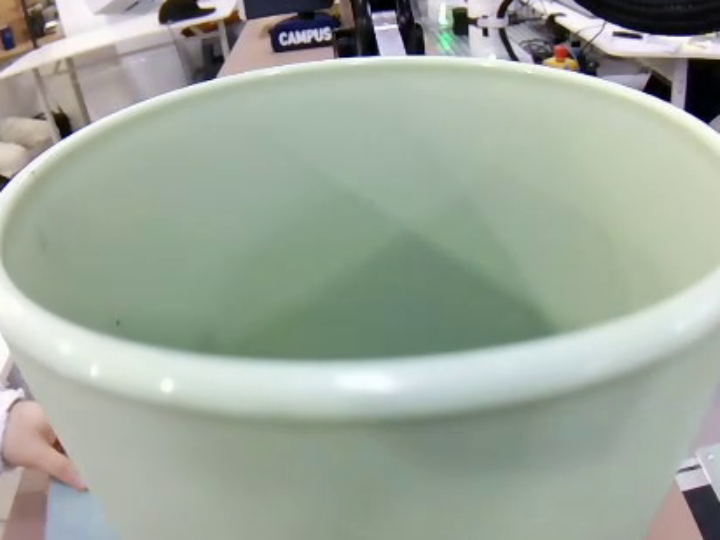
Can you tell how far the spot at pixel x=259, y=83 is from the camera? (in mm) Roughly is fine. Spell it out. One hundred four millimetres.
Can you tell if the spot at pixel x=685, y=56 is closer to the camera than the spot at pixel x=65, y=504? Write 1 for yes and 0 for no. 0
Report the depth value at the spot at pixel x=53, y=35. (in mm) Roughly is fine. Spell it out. Three thousand two hundred ninety millimetres.
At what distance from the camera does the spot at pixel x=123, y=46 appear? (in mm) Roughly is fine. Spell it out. Two thousand nine hundred twenty millimetres.
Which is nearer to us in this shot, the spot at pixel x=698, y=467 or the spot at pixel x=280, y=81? The spot at pixel x=280, y=81.
